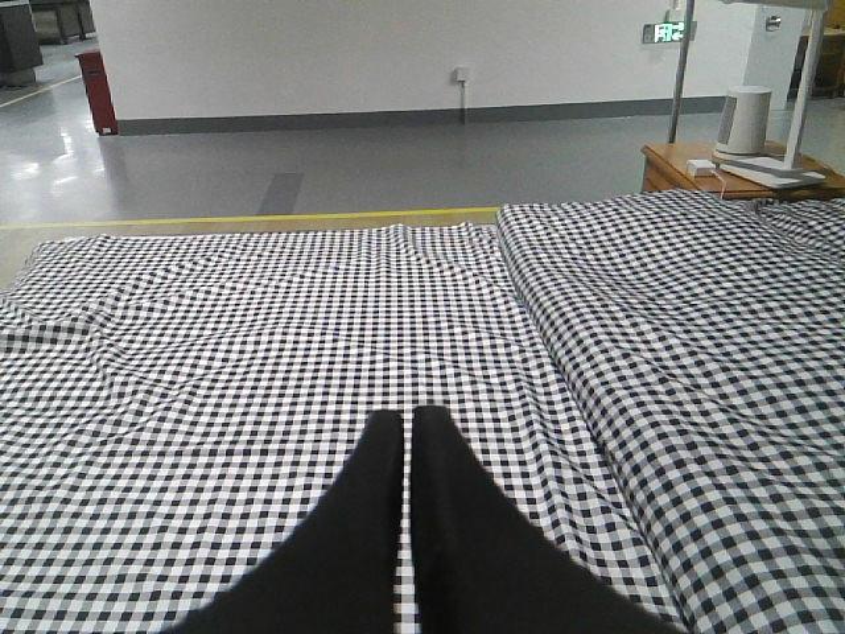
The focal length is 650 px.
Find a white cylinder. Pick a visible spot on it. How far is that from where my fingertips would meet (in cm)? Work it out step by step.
Where the fingertips would meet: pixel (408, 453), depth ≈ 12.0 cm
White cylinder: pixel (743, 115), depth ≈ 180.9 cm
Ahead = object depth − fingertip depth = 180.9 − 12.0 = 168.9 cm
Right of the fingertips ≈ 92.3 cm
Down from the fingertips ≈ -50.9 cm
Total distance = √(ahead² + right² + down²) = √(168.9² + 92.3² + (-50.9)²) = 199.1 cm
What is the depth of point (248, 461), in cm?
79.1
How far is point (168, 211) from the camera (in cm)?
321.6
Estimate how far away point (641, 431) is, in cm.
71.9
